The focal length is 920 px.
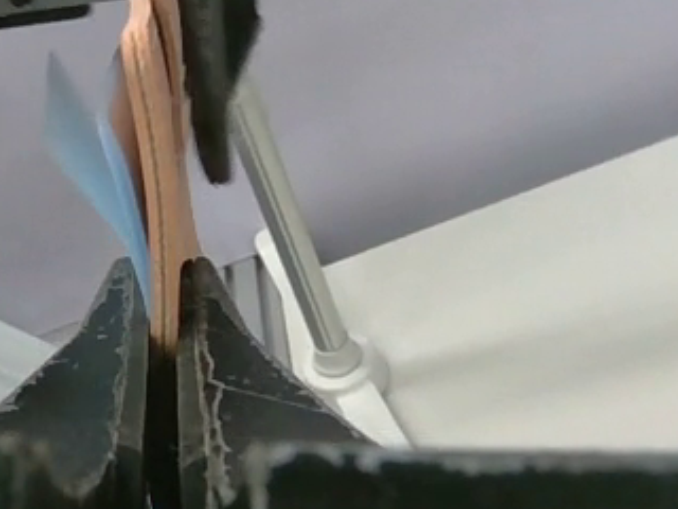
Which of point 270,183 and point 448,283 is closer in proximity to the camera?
point 270,183

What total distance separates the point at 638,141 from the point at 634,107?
34mm

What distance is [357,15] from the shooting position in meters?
0.704

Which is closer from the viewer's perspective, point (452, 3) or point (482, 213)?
point (452, 3)

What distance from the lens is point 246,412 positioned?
0.281ft

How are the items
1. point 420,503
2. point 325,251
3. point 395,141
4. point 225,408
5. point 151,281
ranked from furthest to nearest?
point 325,251 → point 395,141 → point 151,281 → point 225,408 → point 420,503

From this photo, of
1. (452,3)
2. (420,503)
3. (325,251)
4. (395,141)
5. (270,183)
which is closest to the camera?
(420,503)

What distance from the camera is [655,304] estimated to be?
658 mm

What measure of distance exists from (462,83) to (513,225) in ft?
0.392

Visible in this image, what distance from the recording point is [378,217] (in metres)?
0.824

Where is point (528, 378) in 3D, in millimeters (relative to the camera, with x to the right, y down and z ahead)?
(121, 80, 646)

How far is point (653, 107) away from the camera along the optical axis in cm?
78.8

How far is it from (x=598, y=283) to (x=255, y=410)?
2.064 ft

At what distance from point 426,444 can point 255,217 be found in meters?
0.274

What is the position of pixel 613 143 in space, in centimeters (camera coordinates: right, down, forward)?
(22.2, -9.5, 80.5)

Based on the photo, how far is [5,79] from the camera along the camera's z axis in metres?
0.696

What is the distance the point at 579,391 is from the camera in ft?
2.058

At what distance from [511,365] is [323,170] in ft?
0.762

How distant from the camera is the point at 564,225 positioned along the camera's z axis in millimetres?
740

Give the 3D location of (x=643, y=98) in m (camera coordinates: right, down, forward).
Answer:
(0.240, -0.128, 0.781)

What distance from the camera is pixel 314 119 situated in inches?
29.78

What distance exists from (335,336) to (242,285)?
18.0 cm
